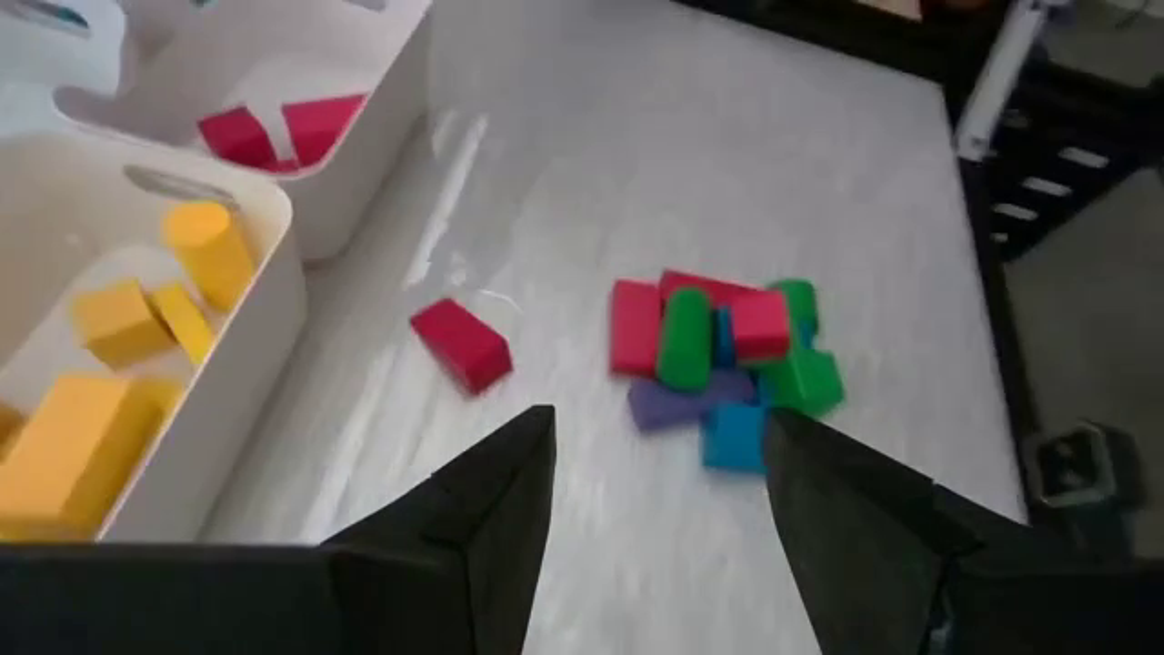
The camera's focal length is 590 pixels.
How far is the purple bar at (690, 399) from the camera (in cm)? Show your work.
Real span ≈ 7.5 cm
Endpoints: (631, 406), (753, 392)
Span in pixels = √((753 - 631)² + (406 - 392)²) = 123 px
Depth = focal length × real span / span in pixels = 590 × 7.5 / 123 = 36.0 cm
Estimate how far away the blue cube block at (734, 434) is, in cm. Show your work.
Real span ≈ 3.6 cm
Endpoints: (733, 469), (735, 404)
Span in pixels = √((735 - 733)² + (469 - 404)²) = 65 px
Depth = focal length × real span / span in pixels = 590 × 3.6 / 65 = 32.7 cm
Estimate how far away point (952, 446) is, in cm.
37.8
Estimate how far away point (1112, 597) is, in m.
0.039
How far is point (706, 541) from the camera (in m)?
0.319
